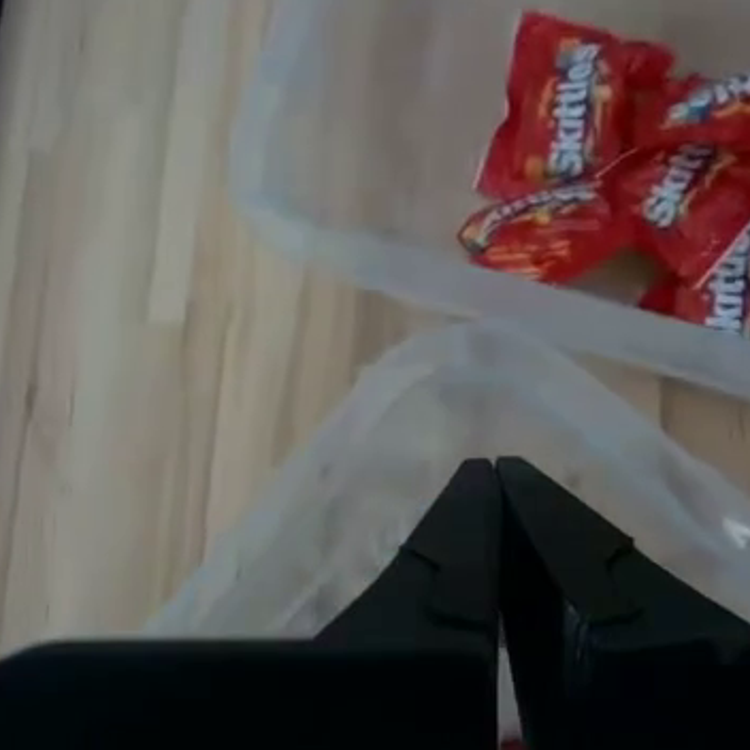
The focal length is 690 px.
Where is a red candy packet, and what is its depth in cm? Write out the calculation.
Location: (578, 69)
Endpoints: (557, 184), (599, 30)
Size in the image = sqrt((599 - 557)^2 + (184 - 30)^2) = 160 px
True size: about 7.0 cm
Distance from the camera = focal length * true size / size in the image = 690 * 7.0 / 160 = 30.2 cm
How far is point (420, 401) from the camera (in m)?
0.312
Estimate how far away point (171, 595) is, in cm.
32.8
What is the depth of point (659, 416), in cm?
28.5
